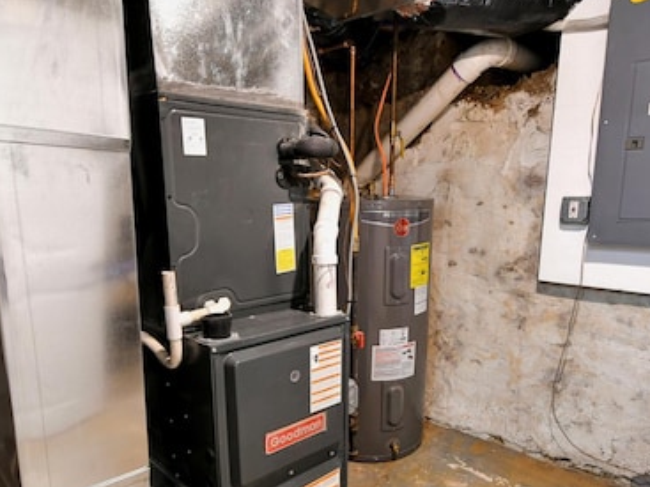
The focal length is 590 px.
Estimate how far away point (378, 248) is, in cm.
231.3
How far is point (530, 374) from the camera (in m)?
2.49
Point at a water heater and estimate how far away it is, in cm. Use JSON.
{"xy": [392, 326], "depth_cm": 240.1}
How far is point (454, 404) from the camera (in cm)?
276.5
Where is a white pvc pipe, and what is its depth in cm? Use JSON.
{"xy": [450, 91], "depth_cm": 238.7}
